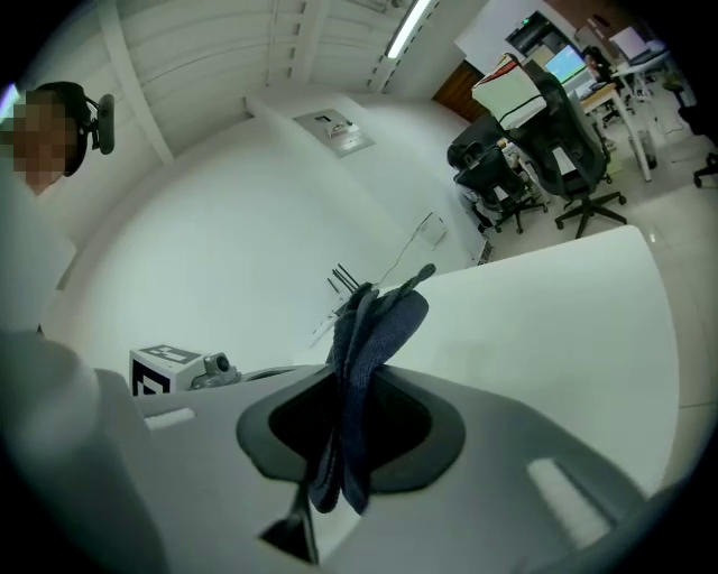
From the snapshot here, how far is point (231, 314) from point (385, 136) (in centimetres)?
192.4

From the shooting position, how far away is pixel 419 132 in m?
1.864

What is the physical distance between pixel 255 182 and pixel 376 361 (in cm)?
144.4

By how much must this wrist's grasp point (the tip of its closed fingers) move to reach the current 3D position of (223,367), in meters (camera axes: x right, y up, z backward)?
(-0.133, -0.038, -0.037)

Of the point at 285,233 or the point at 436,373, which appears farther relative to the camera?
the point at 285,233

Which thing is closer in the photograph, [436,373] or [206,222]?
[436,373]

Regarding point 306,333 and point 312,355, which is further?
point 306,333

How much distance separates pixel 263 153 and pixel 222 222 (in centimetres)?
69.8

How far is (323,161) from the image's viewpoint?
110.3 cm

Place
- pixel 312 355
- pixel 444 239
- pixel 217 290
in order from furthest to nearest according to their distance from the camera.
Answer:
pixel 444 239
pixel 217 290
pixel 312 355

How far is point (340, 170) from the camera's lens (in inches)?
41.83

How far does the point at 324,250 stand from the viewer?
114.5cm

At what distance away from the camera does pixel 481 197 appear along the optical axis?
1.389 m

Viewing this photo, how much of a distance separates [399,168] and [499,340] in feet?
4.954

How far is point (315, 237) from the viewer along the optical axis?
44.80 inches

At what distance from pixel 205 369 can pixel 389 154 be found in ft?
5.625

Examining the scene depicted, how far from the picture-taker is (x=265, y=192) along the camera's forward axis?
1.062 m

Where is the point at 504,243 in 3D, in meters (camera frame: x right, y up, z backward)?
(1.533, 0.395, -1.396)

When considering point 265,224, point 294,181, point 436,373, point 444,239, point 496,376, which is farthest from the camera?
point 444,239

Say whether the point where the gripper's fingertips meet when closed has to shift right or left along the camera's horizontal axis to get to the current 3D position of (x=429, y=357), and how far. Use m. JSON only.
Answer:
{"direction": "right", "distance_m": 0.133}

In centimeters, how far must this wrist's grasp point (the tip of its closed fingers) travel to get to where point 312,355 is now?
73.2

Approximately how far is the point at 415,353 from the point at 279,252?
1.011m

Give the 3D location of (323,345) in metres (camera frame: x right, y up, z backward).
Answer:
(-0.146, -0.295, -0.752)

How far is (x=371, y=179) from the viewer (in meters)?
1.129

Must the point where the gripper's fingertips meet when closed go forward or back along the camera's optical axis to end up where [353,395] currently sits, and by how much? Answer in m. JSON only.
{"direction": "back", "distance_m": 0.018}

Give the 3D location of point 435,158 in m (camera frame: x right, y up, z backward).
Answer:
(1.052, 1.614, -1.806)

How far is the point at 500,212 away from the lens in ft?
4.355
